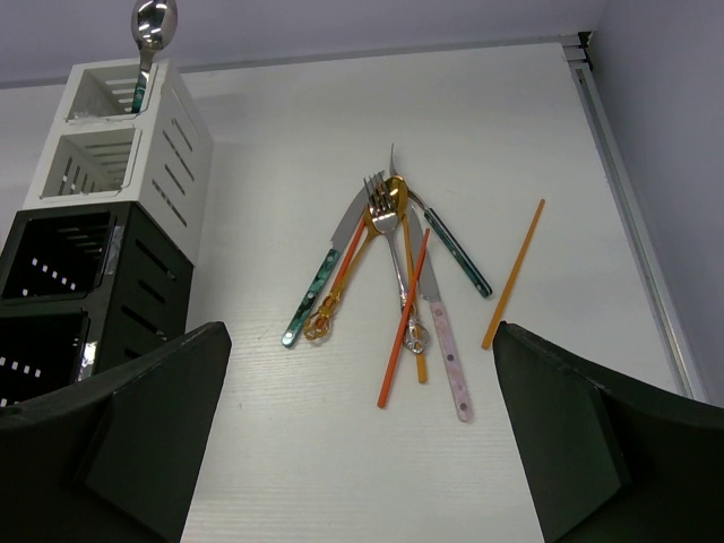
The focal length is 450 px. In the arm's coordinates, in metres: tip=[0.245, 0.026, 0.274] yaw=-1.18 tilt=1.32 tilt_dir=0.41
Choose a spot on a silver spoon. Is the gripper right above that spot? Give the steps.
Silver spoon: at (154, 19)
Going straight down, the gripper lands at: (386, 433)
Error right in the image ≈ -0.213 m
Error up in the image ≈ 0.369 m
Image right, in the arm's axes = (cos(yaw), sin(yaw)) = (cos(-1.18), sin(-1.18)) = (0.381, -0.925)
Image up, in the arm's axes = (-sin(yaw), cos(yaw)) = (0.925, 0.381)
Move = error right × image right + error up × image up = -0.213 × (0.381, -0.925) + 0.369 × (0.925, 0.381) = (0.260, 0.338) m
Target = tip + move = (0.245, 0.026) + (0.260, 0.338) = (0.505, 0.364) m
Distance to move = √(0.260² + 0.338²) = 0.426 m
Lined up (within 0.02 m)? 0.426 ≥ 0.02, so no
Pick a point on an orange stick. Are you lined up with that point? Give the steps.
Orange stick: at (421, 257)
Going straight down, the gripper lands at: (386, 433)
Error right in the image ≈ 0.042 m
Error up in the image ≈ 0.172 m
Image right, in the arm's axes = (cos(yaw), sin(yaw)) = (cos(-1.18), sin(-1.18)) = (0.381, -0.925)
Image up, in the arm's axes = (-sin(yaw), cos(yaw)) = (0.925, 0.381)
Move = error right × image right + error up × image up = 0.042 × (0.381, -0.925) + 0.172 × (0.925, 0.381) = (0.175, 0.027) m
Target = tip + move = (0.245, 0.026) + (0.175, 0.027) = (0.420, 0.053) m
Distance to move = √(0.175² + 0.027²) = 0.177 m
Lined up (within 0.02 m)? 0.177 ≥ 0.02, so no
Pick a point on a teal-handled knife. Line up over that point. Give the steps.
Teal-handled knife: at (347, 225)
Going straight down, the gripper lands at: (386, 433)
Error right in the image ≈ -0.036 m
Error up in the image ≈ 0.219 m
Image right, in the arm's axes = (cos(yaw), sin(yaw)) = (cos(-1.18), sin(-1.18)) = (0.381, -0.925)
Image up, in the arm's axes = (-sin(yaw), cos(yaw)) = (0.925, 0.381)
Move = error right × image right + error up × image up = -0.036 × (0.381, -0.925) + 0.219 × (0.925, 0.381) = (0.189, 0.117) m
Target = tip + move = (0.245, 0.026) + (0.189, 0.117) = (0.434, 0.143) m
Distance to move = √(0.189² + 0.117²) = 0.222 m
Lined up to begin with (within 0.02 m)? 0.222 ≥ 0.02, so no
